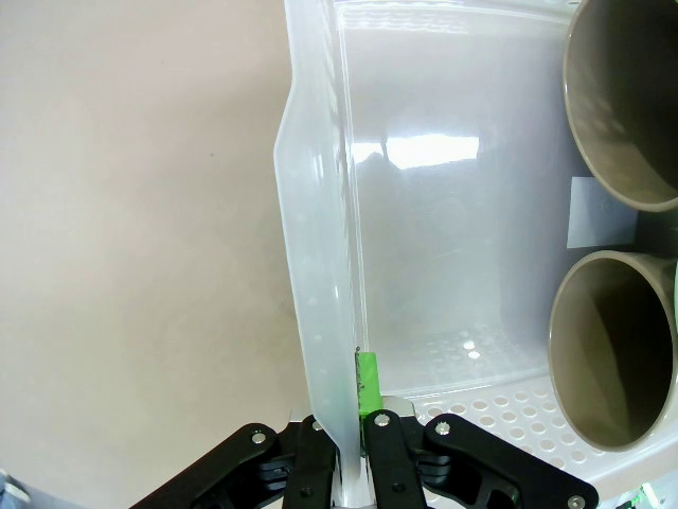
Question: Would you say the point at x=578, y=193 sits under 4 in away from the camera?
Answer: no

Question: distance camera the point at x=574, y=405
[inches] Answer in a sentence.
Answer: The point at x=574, y=405 has a depth from the camera of 6.0 in.

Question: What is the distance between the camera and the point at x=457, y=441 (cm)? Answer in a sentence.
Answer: The point at x=457, y=441 appears at a camera distance of 8.9 cm.

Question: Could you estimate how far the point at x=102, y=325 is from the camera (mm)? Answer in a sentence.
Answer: Relative to the camera, the point at x=102, y=325 sits at a depth of 198 mm.

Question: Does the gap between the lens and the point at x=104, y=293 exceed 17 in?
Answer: no

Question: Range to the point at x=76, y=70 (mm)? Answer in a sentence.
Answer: In this image, the depth of the point at x=76, y=70 is roughly 150 mm.

